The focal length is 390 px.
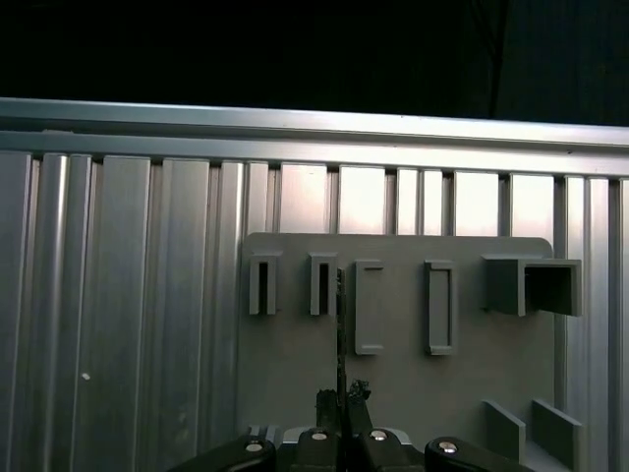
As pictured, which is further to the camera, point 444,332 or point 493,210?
point 493,210

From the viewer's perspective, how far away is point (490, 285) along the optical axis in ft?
0.822

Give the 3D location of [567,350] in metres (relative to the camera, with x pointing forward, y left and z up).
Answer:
(0.262, -0.173, -0.074)

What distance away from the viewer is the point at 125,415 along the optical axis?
25.2cm

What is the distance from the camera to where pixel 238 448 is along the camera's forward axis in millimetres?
108

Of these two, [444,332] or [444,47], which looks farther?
[444,47]

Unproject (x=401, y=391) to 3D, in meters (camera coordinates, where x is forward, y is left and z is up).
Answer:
(0.252, -0.057, -0.098)

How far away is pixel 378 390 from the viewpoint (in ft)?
0.826

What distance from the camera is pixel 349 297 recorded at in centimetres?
24.9

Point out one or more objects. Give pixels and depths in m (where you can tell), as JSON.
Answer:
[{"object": "ram", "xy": [340, 324]}, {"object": "grey fixture plate", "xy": [392, 384], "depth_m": 0.252}]

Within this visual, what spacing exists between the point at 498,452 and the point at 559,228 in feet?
0.504

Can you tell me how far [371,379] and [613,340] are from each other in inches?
6.70

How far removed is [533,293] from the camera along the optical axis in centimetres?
25.7

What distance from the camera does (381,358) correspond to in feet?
0.828

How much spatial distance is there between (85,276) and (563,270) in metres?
0.300

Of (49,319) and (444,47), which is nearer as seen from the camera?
(49,319)

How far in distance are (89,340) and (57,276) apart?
47 mm

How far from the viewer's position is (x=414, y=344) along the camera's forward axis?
0.831ft
